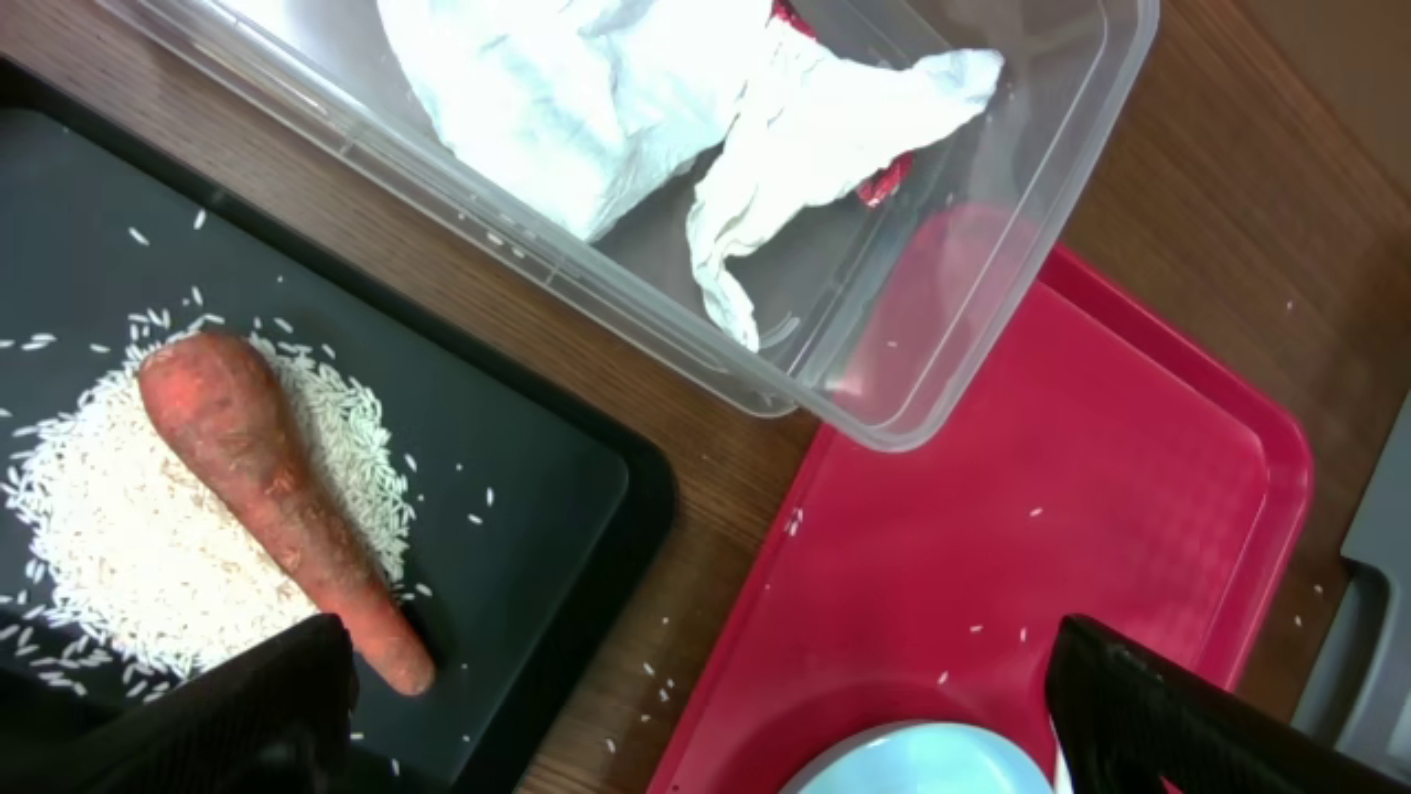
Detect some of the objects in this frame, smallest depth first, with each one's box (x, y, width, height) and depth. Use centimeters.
- orange carrot: [139, 333, 295, 362], 21.5 cm
- white cloth: [379, 0, 393, 240], 23.9 cm
- white rice: [4, 335, 408, 342], 24.4 cm
- white cloth: [688, 20, 315, 331], 27.9 cm
- black tray: [0, 60, 675, 732], 28.7 cm
- clear plastic container: [101, 0, 1056, 452], 30.3 cm
- red tray: [650, 249, 662, 545], 37.0 cm

